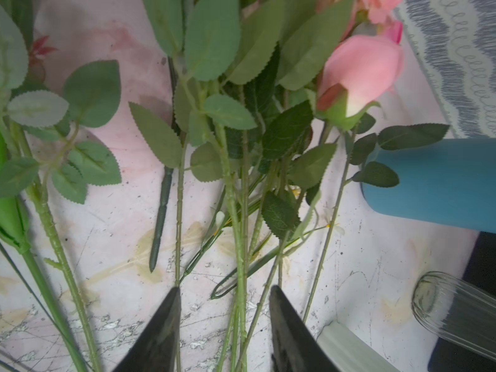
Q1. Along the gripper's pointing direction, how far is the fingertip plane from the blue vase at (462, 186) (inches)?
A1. 4.5 inches

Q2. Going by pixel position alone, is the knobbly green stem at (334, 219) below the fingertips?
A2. no

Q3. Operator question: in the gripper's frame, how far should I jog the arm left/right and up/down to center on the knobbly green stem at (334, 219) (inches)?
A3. right by 5.5 inches; down by 2.9 inches

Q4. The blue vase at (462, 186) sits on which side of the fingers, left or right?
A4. right

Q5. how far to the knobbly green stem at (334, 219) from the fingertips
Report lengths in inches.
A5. 8.8 inches

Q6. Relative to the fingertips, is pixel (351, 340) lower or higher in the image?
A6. lower

